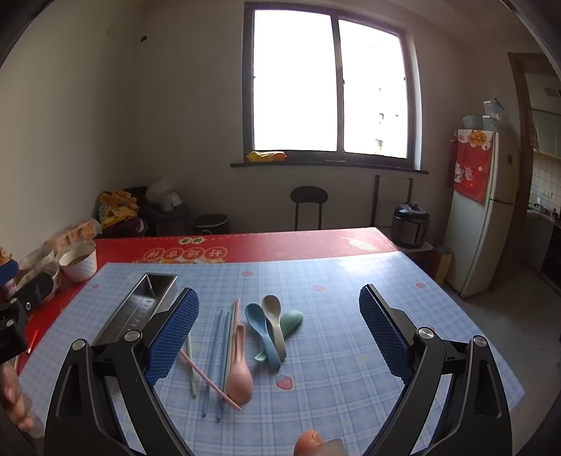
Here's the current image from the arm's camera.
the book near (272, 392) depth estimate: not in view
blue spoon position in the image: (261, 330)
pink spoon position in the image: (240, 372)
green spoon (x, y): (291, 323)
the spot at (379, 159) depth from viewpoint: 151.0 cm
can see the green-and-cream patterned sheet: no
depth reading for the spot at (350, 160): 147.8 cm
